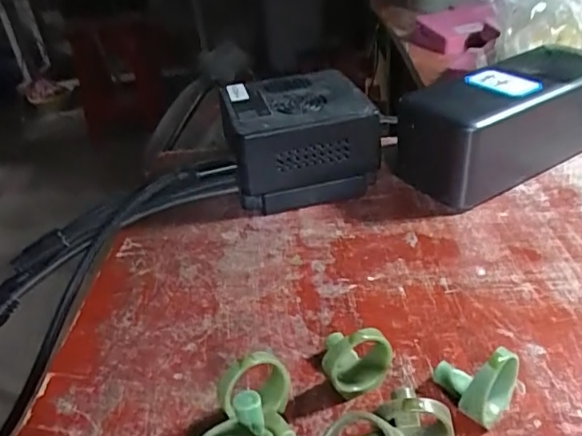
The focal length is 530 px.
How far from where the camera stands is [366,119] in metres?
0.266

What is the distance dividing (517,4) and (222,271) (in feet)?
0.998

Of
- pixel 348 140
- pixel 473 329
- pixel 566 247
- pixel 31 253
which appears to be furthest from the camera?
pixel 31 253

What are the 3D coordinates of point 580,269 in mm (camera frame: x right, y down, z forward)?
(127, 23, 229)

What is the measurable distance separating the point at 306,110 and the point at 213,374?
145 mm

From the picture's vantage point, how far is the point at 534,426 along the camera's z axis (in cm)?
17.0

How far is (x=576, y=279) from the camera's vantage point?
22.5 cm

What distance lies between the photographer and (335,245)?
0.259 m

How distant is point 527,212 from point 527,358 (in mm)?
99

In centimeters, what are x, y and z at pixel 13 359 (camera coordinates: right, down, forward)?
(-59.8, 30.7, 114.5)

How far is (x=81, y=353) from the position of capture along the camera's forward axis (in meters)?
0.216

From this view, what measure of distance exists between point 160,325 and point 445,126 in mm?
159

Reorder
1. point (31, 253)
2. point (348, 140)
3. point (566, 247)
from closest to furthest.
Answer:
point (566, 247)
point (348, 140)
point (31, 253)

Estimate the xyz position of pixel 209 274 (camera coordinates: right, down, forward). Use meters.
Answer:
(-0.039, 0.027, 0.251)

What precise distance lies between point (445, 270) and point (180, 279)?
0.123m

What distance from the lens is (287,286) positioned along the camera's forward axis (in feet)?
0.780

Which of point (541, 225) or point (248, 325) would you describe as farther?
point (541, 225)

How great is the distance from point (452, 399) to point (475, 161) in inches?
5.03

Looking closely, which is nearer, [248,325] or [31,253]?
[248,325]

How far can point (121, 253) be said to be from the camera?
10.56 inches

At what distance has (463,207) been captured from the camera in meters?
0.272

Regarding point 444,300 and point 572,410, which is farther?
point 444,300

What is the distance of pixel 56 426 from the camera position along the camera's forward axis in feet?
0.613
